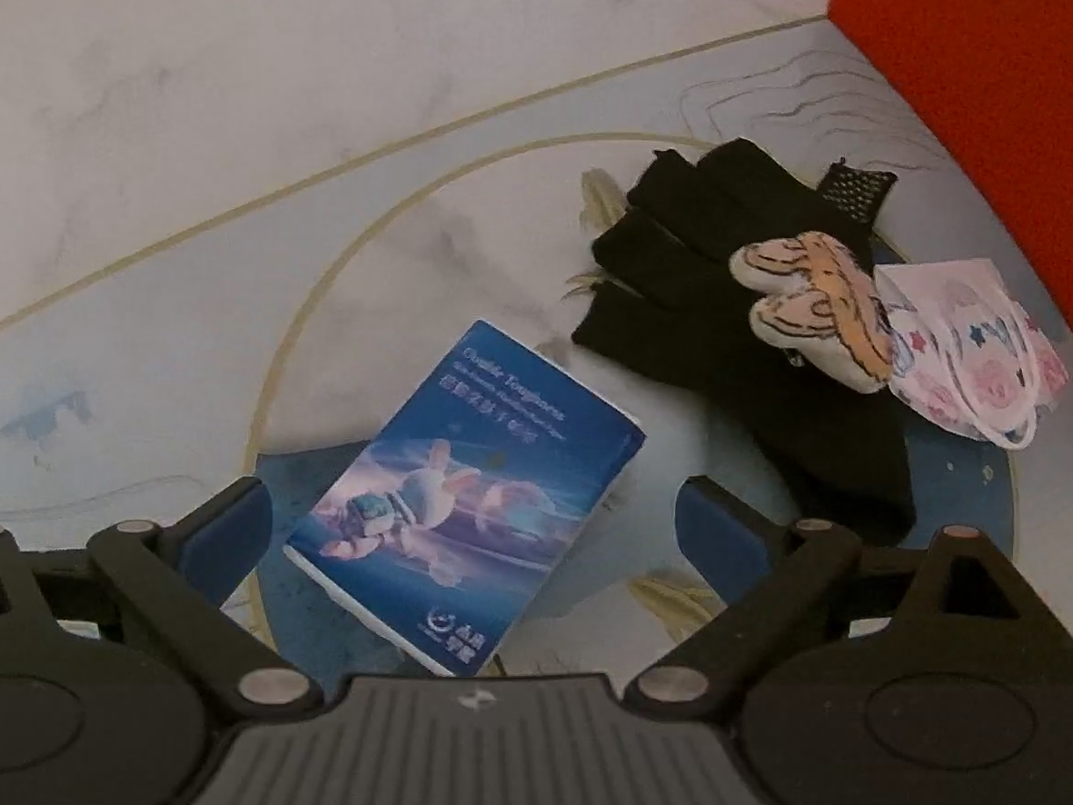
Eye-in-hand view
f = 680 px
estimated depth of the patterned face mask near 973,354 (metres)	0.196
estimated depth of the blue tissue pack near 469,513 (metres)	0.148
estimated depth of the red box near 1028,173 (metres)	0.209
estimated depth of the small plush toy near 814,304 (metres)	0.166
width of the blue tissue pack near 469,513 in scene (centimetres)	5.1
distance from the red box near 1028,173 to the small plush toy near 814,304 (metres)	0.156
